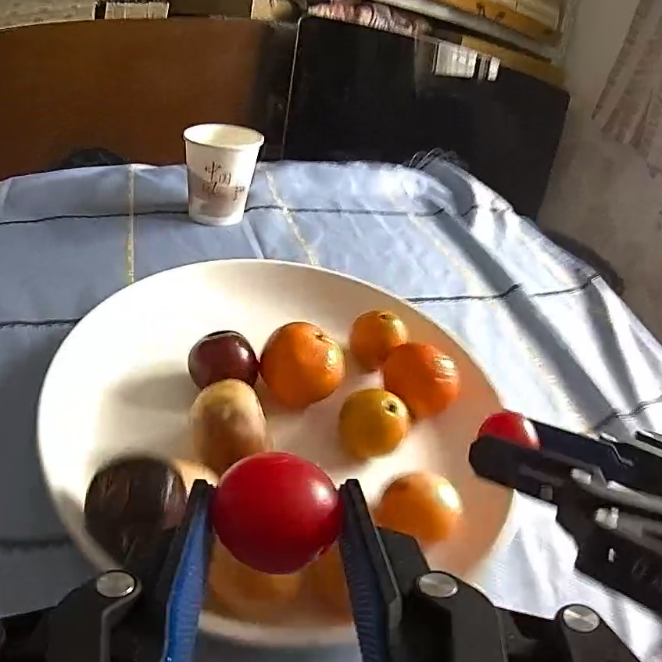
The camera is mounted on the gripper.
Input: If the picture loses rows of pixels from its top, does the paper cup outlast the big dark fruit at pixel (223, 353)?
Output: No
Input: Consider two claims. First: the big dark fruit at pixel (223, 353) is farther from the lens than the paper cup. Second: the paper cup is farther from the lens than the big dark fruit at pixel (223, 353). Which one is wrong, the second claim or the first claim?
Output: The first claim
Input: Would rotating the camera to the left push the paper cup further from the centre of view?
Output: No
